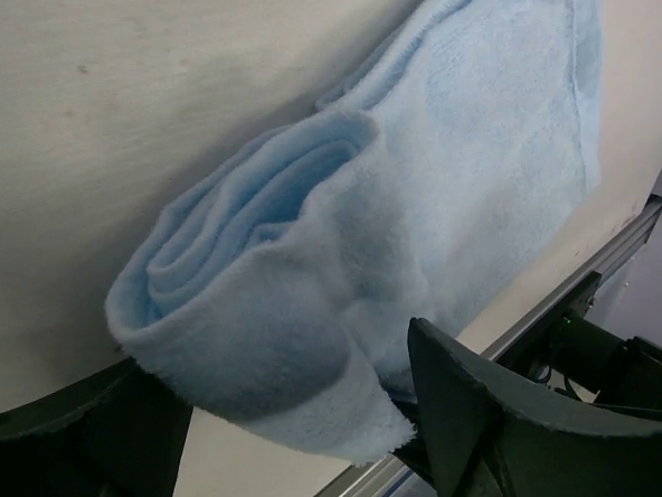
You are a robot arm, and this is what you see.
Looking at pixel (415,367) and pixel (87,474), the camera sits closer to pixel (87,474).
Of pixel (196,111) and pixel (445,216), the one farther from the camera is pixel (445,216).
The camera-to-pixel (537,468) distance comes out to 6.1 cm.
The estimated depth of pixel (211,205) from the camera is 11.6 cm.
